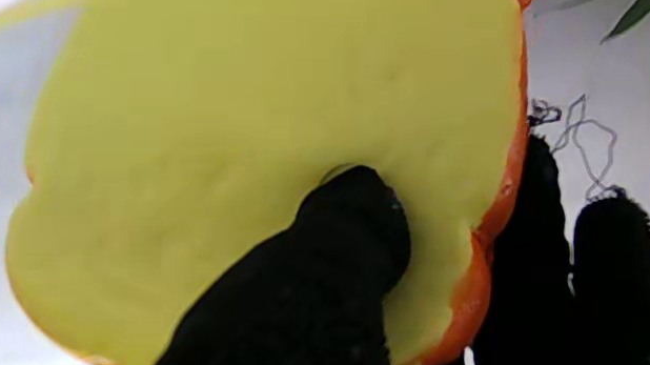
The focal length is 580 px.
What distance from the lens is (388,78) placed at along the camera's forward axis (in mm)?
109

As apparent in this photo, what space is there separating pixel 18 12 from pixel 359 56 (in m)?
0.883

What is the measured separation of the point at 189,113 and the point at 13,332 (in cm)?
95.4

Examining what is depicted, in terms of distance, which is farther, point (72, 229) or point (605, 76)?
point (605, 76)

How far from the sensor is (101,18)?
0.133 meters

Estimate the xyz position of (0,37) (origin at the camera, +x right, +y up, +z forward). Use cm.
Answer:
(-44.0, 20.1, 87.4)

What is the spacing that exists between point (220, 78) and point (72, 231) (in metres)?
0.042

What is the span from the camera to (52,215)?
4.90 inches

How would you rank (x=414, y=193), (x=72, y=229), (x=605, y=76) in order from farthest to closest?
(x=605, y=76), (x=72, y=229), (x=414, y=193)

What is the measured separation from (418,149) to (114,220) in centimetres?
6.1

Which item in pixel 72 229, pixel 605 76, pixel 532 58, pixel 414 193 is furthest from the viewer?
pixel 532 58

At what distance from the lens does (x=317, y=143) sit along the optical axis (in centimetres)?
11.1

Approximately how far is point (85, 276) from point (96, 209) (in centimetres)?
1.3

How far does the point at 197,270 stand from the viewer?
114 mm

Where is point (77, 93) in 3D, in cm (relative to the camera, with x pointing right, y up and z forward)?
(-5.1, 1.9, 13.0)

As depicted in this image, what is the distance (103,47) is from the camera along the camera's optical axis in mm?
131

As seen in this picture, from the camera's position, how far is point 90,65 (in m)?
0.131

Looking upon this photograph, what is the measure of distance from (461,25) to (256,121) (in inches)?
1.73

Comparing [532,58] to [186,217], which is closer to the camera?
[186,217]

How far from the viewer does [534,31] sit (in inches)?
26.18

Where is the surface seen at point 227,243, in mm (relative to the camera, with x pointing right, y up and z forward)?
(-18, -12, 113)

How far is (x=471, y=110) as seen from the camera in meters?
0.102

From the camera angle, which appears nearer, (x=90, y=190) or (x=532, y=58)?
(x=90, y=190)
